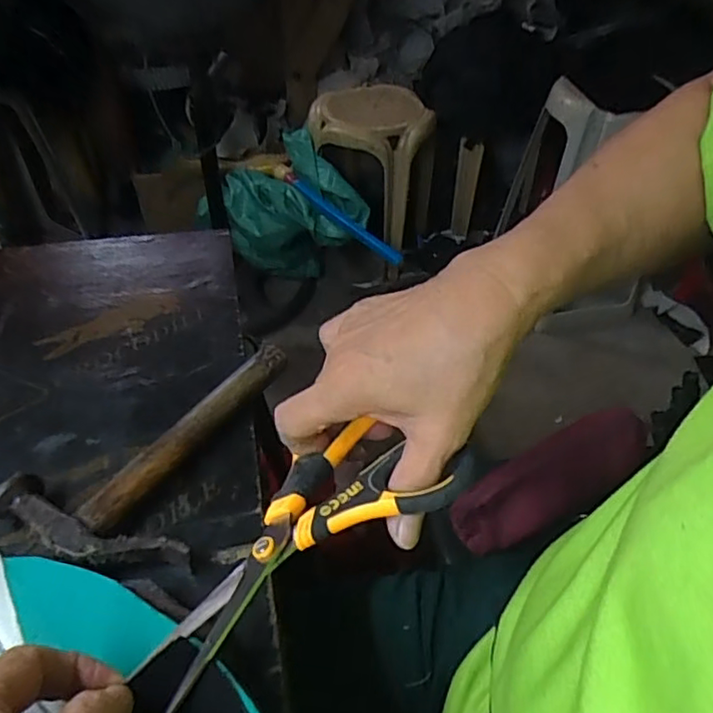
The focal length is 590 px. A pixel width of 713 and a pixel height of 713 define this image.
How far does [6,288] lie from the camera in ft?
1.609

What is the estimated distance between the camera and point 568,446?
0.571 m

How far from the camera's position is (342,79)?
67.11 inches

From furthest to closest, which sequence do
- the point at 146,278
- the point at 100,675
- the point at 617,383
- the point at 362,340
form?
the point at 617,383, the point at 146,278, the point at 362,340, the point at 100,675

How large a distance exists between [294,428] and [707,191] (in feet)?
0.780

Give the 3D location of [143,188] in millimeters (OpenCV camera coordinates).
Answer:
(-631, -498, 1742)

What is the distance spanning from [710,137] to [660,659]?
9.60 inches

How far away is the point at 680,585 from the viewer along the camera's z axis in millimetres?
186

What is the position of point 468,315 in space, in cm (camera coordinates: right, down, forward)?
(5.1, -1.9, 26.6)

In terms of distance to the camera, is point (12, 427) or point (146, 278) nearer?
point (12, 427)

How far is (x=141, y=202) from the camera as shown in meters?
1.761

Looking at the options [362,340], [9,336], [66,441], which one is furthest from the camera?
[9,336]

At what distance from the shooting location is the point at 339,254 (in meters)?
1.637

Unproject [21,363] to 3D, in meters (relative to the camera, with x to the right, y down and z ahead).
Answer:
(-0.244, 0.005, 0.428)

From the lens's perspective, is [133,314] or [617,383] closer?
[133,314]

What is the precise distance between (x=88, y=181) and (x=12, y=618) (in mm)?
1740

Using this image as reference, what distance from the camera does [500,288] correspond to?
0.268 meters

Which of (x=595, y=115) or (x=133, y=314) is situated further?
(x=595, y=115)

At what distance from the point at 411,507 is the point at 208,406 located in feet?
0.536

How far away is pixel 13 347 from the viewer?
1.447ft

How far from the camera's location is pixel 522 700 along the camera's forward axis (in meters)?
0.249

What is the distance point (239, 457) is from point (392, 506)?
13.6cm

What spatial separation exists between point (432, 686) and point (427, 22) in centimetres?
179.4
